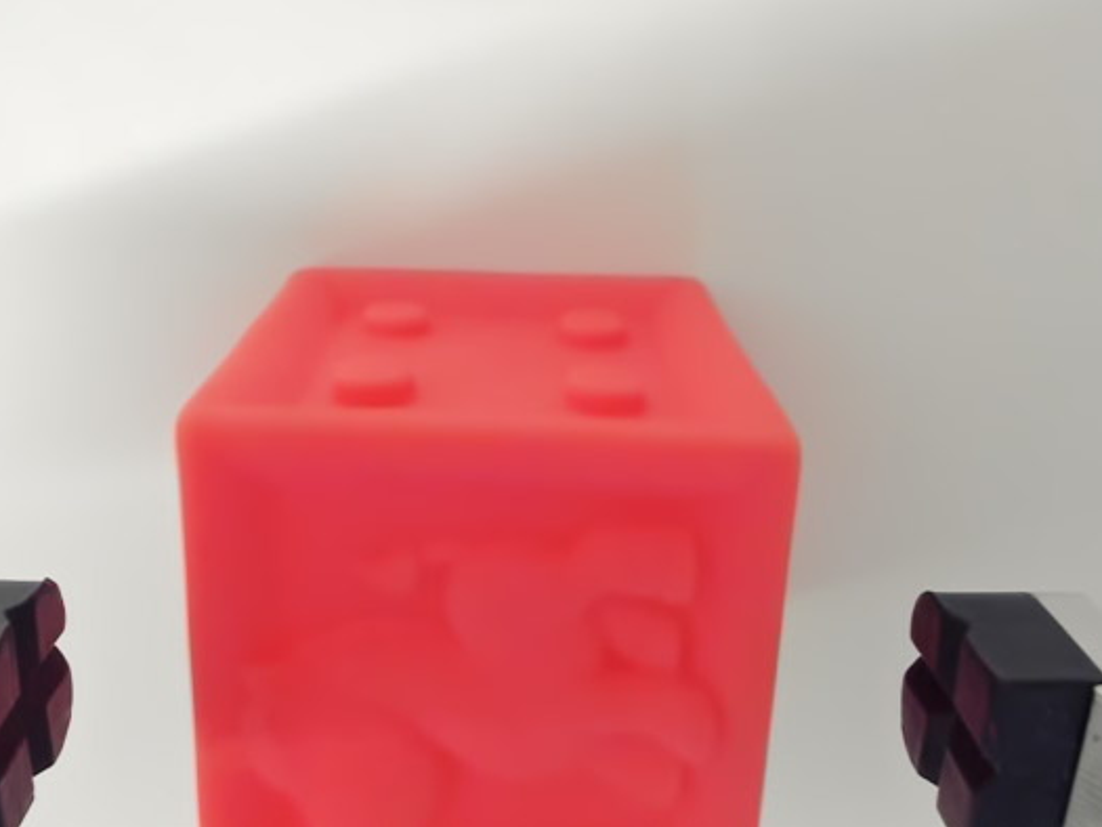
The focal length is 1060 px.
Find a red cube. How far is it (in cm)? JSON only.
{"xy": [490, 504], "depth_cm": 9.5}
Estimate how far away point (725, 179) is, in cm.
13.4
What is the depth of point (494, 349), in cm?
11.4
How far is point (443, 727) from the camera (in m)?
0.10
